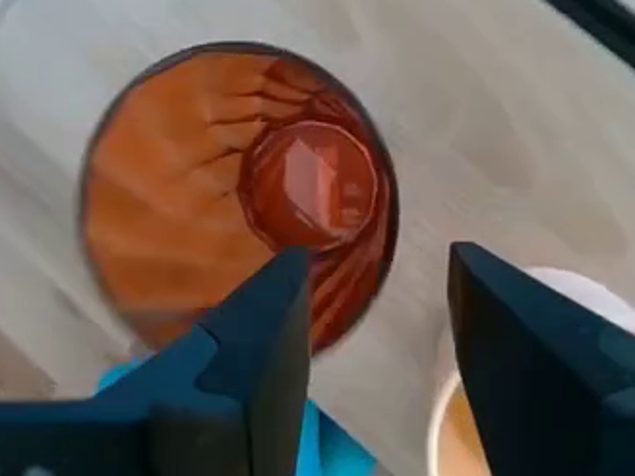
Input: What lateral correction lines the TCP up with the light blue cloth at pixel [335, 461]?
Output: 0.008 m to the left
Input: From the camera, how far is the light blue cloth at pixel [335, 461]?
Output: 0.284 m
Input: In camera terms, does the TCP go up or down to point at the light blue cloth at pixel [335, 461]?
Output: Down
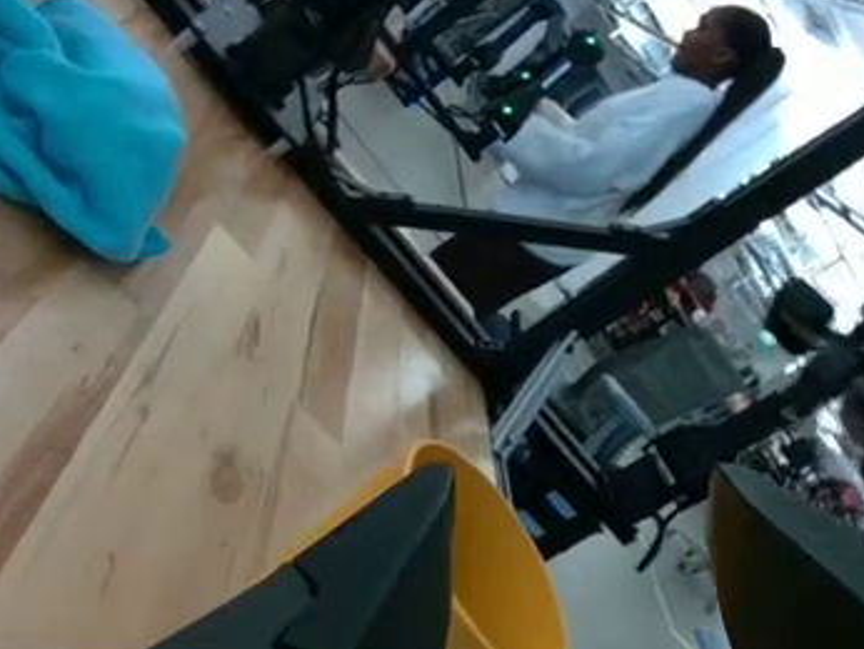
Input: What lateral correction lines the TCP up with the light blue cloth at pixel [31, 103]?
Output: 0.226 m to the left
Input: From the camera, how far is the light blue cloth at pixel [31, 103]?
Output: 0.350 m
Input: In camera terms, does the TCP go up or down to point at the light blue cloth at pixel [31, 103]?
Output: Up
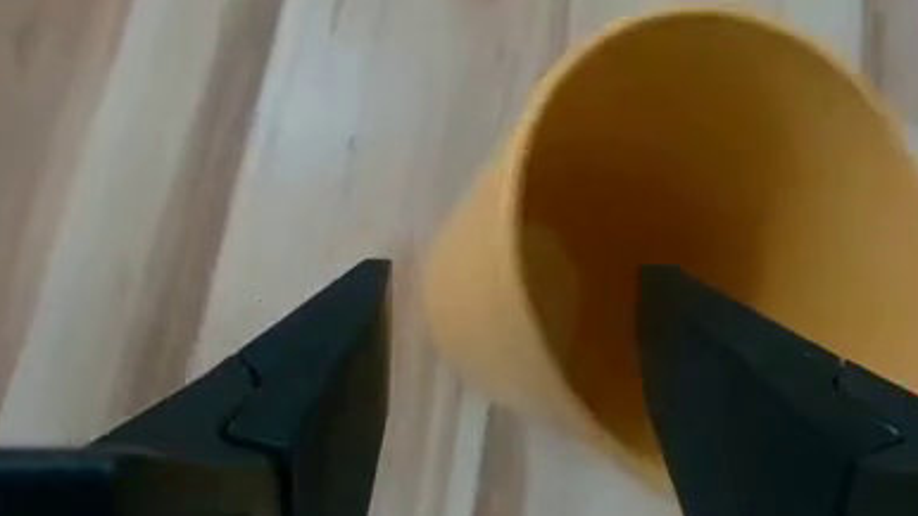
Input: What lateral correction lines the TCP up with the cup at pixel [702, 155]?
Output: 0.046 m to the right
Input: From the camera, how far is the cup at pixel [702, 155]?
Output: 0.178 m
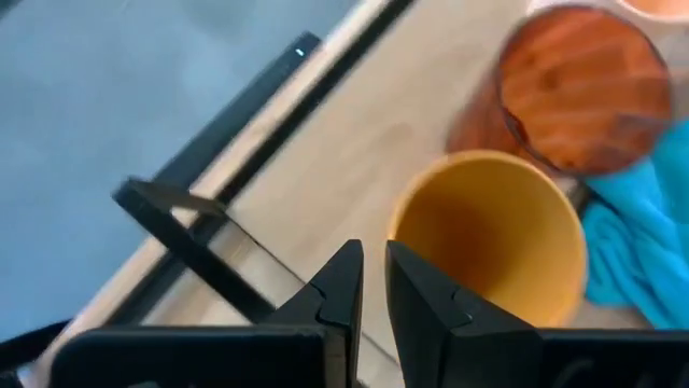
Input: What lateral correction lines the TCP up with the amber cup at pixel [596, 79]?
Output: 0.132 m to the right
Input: From the camera, how far is the light blue cloth at pixel [635, 221]?
Output: 0.293 m
